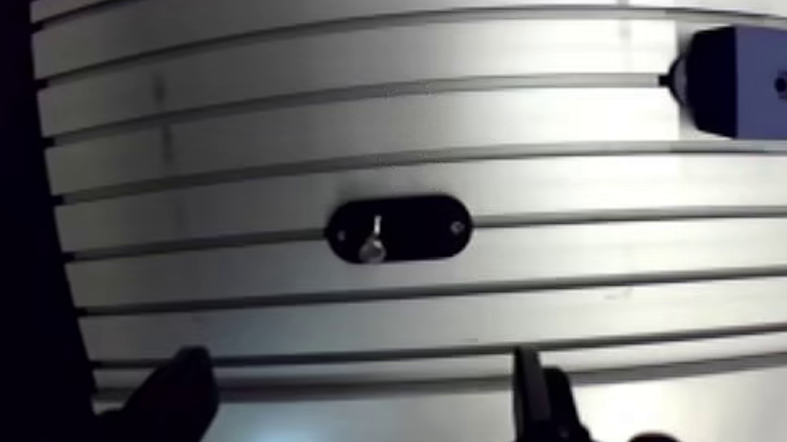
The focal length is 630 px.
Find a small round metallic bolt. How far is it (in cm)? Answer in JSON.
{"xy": [373, 252], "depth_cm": 40.1}
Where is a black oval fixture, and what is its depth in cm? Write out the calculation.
Pixel: (404, 228)
Edge pixels: (326, 235), (471, 223)
Size in pixels = sqrt((471 - 326)^2 + (235 - 223)^2) = 145 px
Physical size: about 10.5 cm
Depth = focal length * physical size / size in pixels = 630 * 10.5 / 145 = 45.6 cm
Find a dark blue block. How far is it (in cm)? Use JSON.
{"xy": [756, 80], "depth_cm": 35.1}
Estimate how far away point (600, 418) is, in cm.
49.4
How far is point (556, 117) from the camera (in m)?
0.43
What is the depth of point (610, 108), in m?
0.43
